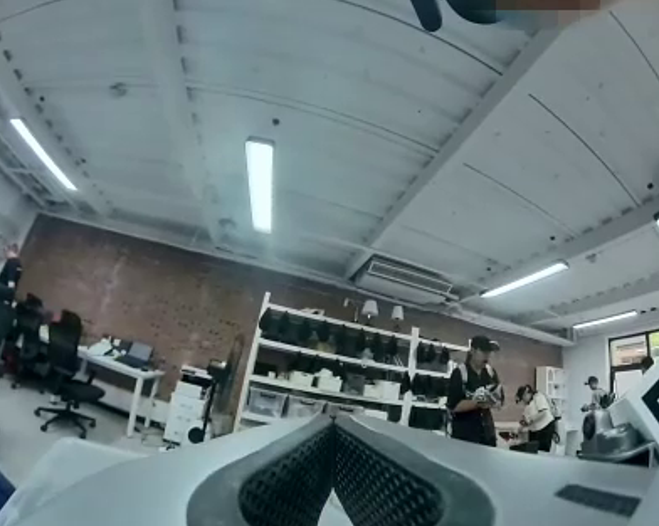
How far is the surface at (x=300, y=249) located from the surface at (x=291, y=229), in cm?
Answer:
57.4 centimetres
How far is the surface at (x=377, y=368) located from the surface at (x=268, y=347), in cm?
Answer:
145.7 centimetres
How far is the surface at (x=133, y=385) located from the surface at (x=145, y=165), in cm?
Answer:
275.8 centimetres
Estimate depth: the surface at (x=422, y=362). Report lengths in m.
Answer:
3.149 metres
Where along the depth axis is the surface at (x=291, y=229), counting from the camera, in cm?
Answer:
325.3 centimetres
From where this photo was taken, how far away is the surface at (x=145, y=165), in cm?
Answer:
248.3 centimetres
